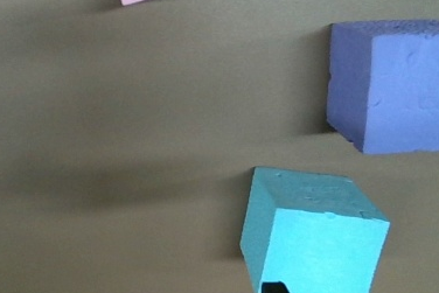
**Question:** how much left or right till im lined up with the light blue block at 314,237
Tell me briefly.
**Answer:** Probably 9.4cm to the right.

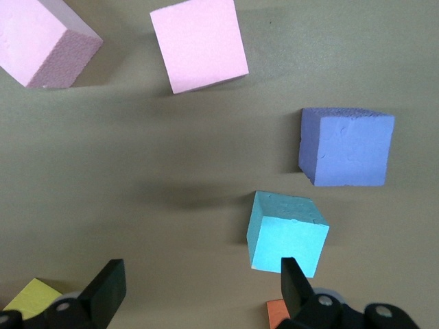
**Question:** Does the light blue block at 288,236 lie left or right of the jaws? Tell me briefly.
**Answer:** Hmm, right.

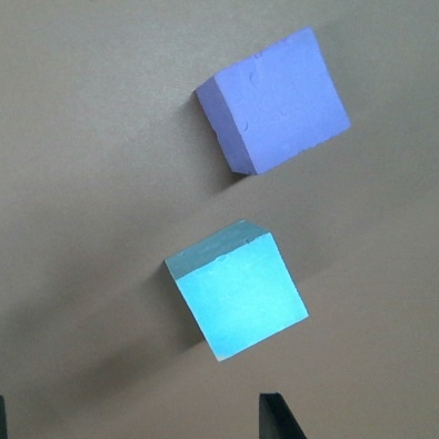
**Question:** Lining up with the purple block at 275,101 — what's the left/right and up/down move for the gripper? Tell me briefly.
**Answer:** Translate 7.3cm to the right and 12.8cm up.

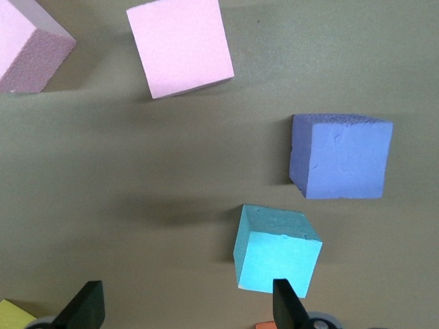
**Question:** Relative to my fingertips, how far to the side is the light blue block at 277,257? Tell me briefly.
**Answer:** It's 7.0cm to the right.

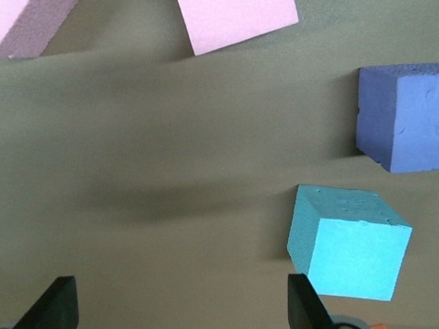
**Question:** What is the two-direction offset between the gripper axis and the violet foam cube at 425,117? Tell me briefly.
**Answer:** Just 14.0cm to the right and 7.3cm up.

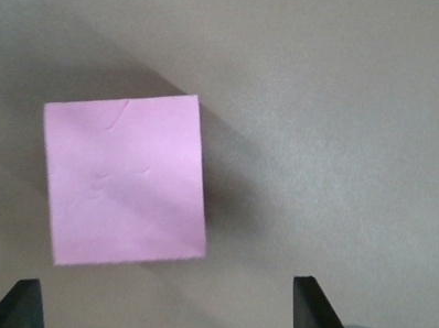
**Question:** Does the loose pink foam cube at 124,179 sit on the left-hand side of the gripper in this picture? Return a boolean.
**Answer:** True

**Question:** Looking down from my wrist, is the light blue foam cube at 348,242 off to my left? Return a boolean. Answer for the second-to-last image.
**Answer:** False

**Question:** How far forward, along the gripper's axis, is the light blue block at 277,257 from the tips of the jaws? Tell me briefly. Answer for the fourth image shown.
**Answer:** 7.7cm or so.

